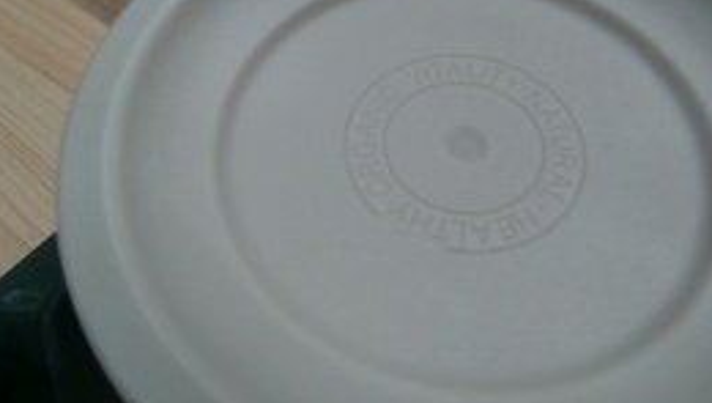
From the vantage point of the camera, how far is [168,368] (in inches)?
2.28

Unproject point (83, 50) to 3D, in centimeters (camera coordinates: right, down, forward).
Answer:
(-10.9, -6.0, 23.8)

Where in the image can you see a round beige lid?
[469,185]

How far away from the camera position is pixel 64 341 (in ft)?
0.227

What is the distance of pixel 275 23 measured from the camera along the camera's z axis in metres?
0.084

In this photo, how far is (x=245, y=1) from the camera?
83 millimetres

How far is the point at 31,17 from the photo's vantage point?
24.8cm

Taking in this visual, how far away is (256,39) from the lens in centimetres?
8.3

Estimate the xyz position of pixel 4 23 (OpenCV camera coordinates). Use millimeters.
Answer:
(-145, -74, 246)

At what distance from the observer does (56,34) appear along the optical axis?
0.243 metres

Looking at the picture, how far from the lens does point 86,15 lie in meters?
0.249
